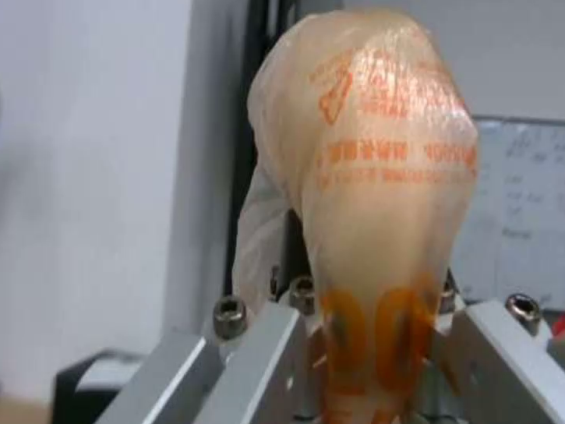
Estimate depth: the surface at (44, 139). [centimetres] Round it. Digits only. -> 79
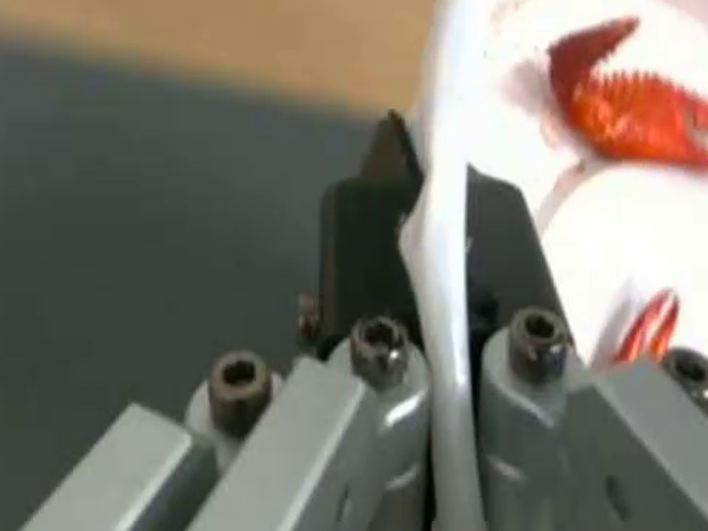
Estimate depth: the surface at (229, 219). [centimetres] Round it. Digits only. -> 33
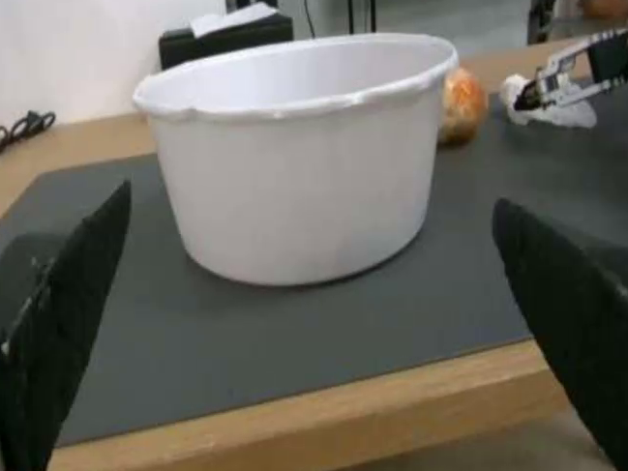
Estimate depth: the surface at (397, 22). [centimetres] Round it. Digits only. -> 299
